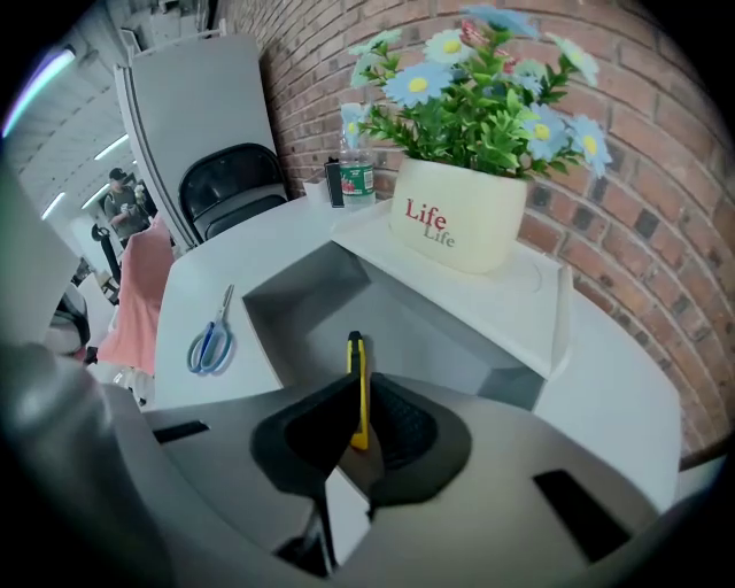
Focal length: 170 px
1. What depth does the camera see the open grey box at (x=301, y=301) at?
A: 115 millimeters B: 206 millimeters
B
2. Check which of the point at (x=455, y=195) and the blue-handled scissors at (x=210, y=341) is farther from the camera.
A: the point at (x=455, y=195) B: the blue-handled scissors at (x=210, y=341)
B
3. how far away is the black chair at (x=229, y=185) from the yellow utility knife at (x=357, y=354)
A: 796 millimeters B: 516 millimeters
A
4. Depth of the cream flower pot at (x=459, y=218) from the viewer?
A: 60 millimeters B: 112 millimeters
B
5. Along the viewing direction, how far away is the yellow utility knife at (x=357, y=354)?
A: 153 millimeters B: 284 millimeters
A
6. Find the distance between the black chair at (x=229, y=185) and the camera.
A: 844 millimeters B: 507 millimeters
B
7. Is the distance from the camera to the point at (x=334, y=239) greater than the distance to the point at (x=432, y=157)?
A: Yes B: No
A
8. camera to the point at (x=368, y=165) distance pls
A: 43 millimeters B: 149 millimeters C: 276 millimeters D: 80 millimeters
C
